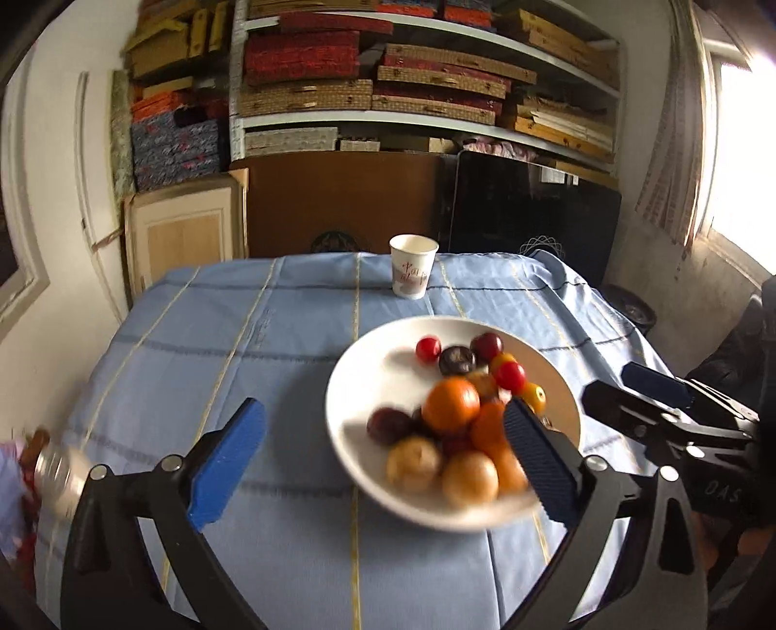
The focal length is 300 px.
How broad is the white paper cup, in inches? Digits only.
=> 2.5
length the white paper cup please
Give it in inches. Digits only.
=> 4.1
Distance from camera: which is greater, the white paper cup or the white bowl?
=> white paper cup
